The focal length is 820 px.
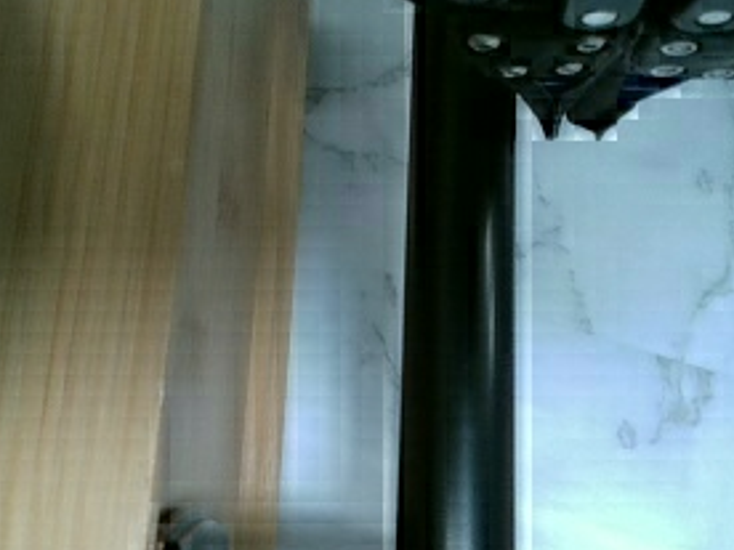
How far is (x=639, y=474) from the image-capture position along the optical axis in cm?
19.9

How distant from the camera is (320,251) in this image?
0.214 m

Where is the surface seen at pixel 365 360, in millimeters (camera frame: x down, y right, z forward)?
(22, 0, 207)

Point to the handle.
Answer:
(456, 370)

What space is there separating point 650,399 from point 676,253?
39 millimetres

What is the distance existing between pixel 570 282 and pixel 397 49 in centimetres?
8.0

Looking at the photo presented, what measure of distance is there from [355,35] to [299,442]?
0.366 ft

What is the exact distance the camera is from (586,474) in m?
0.200

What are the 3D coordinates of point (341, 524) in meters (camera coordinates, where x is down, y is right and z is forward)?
(0.061, -0.006, 0.199)

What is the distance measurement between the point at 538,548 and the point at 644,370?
0.168 ft

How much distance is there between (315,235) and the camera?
0.704 ft

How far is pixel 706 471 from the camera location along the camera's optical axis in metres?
0.197

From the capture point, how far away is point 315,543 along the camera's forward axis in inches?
7.81

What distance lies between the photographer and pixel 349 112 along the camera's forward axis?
0.732 ft

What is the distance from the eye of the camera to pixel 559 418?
203mm
